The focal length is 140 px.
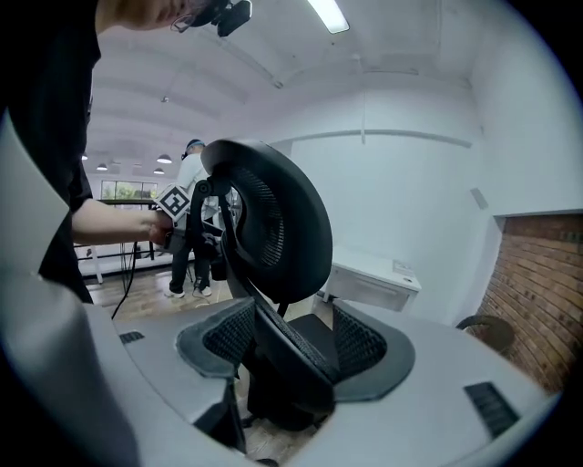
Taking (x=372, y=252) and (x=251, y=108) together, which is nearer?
(x=372, y=252)

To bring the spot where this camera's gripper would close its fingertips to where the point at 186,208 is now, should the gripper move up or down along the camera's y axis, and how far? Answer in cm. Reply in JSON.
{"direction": "up", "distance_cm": 11.1}

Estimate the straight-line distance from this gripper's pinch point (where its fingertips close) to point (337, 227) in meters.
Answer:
1.62

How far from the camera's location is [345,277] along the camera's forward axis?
101.4cm

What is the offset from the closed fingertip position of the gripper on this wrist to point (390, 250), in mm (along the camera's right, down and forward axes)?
(1056, 138, 1178)

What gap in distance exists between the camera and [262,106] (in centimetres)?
221.3

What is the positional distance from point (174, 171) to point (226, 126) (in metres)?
2.95

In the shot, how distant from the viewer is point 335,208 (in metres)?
1.62

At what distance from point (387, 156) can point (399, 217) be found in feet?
2.24

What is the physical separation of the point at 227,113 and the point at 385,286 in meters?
5.17

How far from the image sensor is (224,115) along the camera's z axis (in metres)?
3.16

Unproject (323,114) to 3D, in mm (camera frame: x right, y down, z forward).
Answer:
(441, -1650, 1550)

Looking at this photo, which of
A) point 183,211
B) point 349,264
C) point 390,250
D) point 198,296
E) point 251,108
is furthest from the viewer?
point 251,108

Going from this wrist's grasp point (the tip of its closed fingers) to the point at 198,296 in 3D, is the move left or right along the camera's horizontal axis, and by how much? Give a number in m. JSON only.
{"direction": "left", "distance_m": 1.191}

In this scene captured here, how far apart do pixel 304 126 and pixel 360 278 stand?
2.10 metres

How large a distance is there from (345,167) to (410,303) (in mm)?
1510

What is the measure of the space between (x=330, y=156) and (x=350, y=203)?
2.217ft

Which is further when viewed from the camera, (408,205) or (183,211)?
(408,205)

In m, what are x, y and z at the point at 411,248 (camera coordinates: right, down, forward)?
(1.229, 0.166, 1.155)

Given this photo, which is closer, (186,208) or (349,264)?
(186,208)

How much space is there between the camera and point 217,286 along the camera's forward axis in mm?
1699

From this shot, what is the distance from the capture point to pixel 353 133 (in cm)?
138.9

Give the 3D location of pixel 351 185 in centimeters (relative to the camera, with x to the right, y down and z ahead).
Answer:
(68.8, -54.8, 148.8)

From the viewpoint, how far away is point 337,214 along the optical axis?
5.286 feet

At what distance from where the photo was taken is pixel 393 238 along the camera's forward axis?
126.2 cm

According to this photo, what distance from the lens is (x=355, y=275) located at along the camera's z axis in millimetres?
956

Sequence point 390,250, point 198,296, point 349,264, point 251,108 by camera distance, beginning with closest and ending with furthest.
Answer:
point 349,264 → point 390,250 → point 198,296 → point 251,108
